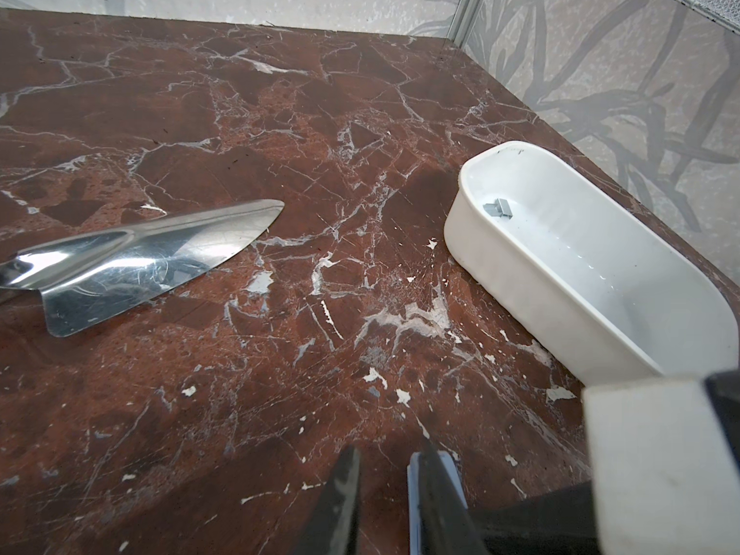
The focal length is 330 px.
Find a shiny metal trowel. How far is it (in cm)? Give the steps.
Pixel: (97, 273)
Endpoints: (93, 232), (116, 314)
Size in the image = sqrt((116 - 93)^2 + (314 - 232)^2) = 85 px
True size ≈ 4.7 cm
Distance = focal length * true size / size in the image = 330 * 4.7 / 85 = 18.2 cm
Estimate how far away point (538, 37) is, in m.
0.614
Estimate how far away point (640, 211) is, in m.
0.490
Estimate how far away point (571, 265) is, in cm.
35.6
